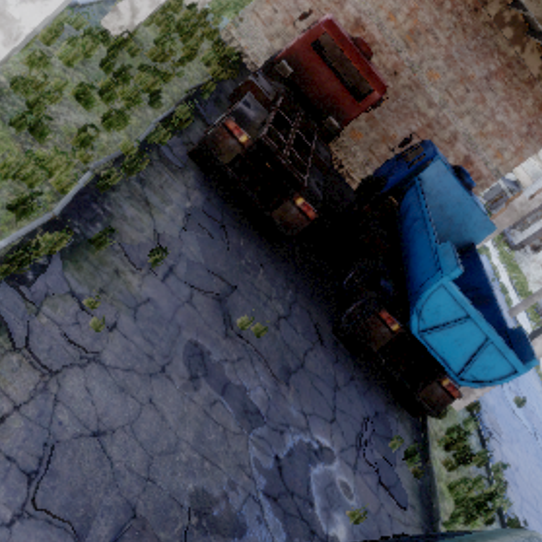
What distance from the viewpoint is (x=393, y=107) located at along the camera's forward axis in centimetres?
2125

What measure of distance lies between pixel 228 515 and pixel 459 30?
17220 millimetres

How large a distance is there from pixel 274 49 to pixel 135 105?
9.70 m

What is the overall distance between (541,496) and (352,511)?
446 inches

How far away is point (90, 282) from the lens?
8815 millimetres

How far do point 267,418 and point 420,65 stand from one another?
1475 centimetres

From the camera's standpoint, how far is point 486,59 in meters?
20.0

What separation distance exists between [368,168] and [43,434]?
17.4m

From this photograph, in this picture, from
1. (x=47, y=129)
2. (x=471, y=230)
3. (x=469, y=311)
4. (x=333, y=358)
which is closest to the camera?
(x=47, y=129)

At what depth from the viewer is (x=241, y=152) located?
495 inches

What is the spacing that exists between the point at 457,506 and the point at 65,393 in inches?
374

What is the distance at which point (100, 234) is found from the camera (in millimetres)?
9083

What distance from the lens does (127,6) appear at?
13.4 meters

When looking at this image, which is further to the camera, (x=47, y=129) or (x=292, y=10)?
(x=292, y=10)

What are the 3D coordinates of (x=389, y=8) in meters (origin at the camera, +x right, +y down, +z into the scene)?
(4.04, -8.96, 19.59)

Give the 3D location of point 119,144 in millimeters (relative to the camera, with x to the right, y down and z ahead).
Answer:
(-2573, -2283, 11001)

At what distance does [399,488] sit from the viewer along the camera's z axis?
40.1ft

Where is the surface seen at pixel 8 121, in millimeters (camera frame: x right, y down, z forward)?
(-3735, -2253, 9307)

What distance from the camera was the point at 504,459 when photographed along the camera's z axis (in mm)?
18395

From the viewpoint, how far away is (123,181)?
10.8 meters

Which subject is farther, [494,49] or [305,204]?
[494,49]

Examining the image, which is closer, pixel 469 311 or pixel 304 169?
pixel 469 311

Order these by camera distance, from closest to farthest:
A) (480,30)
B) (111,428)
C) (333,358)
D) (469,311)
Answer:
(111,428) < (469,311) < (333,358) < (480,30)
